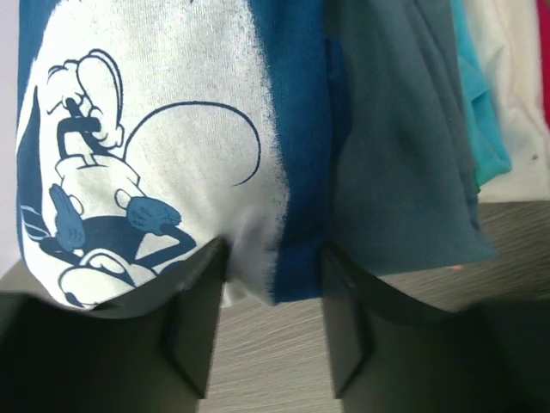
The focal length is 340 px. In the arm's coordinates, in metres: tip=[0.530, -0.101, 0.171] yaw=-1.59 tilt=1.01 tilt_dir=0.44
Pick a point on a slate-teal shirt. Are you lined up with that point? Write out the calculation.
Slate-teal shirt: pixel (395, 154)
Where the gripper would land, going straight down: (269, 246)
Error right in the picture ≈ 0.052 m
Error up in the picture ≈ 0.037 m
Picture right, in the arm's axes = (cos(yaw), sin(yaw)) = (cos(-1.59), sin(-1.59)) = (-0.019, -1.000)
Picture up, in the arm's axes = (-sin(yaw), cos(yaw)) = (1.000, -0.019)
Move = error right × picture right + error up × picture up = 0.052 × (-0.019, -1.000) + 0.037 × (1.000, -0.019) = (0.036, -0.053) m
Goal = tip + move = (0.530, -0.101) + (0.036, -0.053) = (0.566, -0.154) m
Distance to move = √(0.036² + (-0.053)²) = 0.064 m
Lined up (within 0.02 m)? 0.064 ≥ 0.02, so no
